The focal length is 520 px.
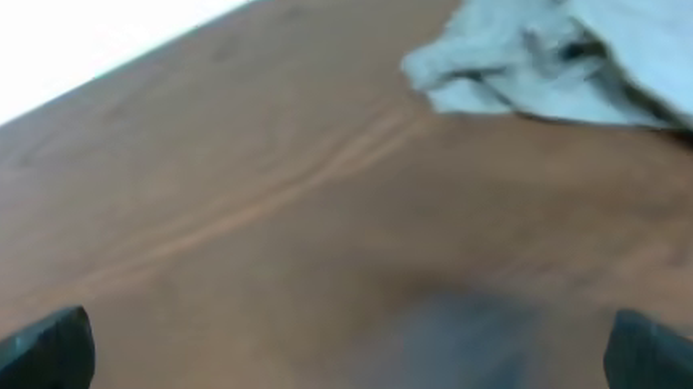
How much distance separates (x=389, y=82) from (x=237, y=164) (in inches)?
5.92

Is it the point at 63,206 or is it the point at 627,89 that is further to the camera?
the point at 63,206

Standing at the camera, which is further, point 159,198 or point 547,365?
point 159,198

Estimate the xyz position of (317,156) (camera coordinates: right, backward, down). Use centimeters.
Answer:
(-2.4, -42.2, -3.1)

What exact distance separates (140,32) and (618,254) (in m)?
0.554

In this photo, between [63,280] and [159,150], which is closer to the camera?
[63,280]

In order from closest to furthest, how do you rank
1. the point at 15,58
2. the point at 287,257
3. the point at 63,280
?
1. the point at 287,257
2. the point at 63,280
3. the point at 15,58

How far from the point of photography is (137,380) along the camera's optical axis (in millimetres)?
347

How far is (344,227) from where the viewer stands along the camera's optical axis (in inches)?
14.65

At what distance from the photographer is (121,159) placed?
0.504m

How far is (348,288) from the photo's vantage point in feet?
1.120

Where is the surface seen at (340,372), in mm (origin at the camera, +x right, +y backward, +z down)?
(-4, -309, 102)

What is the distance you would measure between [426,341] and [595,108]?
192 mm

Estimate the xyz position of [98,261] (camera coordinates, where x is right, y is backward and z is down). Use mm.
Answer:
(-201, -426, 54)

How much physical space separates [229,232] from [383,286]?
0.443 feet

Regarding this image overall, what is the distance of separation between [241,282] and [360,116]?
0.167 metres

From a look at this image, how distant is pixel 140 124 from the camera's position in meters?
0.532

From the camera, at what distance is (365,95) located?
1.483ft

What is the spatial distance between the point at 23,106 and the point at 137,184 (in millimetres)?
271

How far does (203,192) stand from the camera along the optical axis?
438 mm

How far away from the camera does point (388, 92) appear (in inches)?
17.58

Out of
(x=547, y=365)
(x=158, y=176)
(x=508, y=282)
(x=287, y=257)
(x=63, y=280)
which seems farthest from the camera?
(x=158, y=176)

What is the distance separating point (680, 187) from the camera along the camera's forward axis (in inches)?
12.32
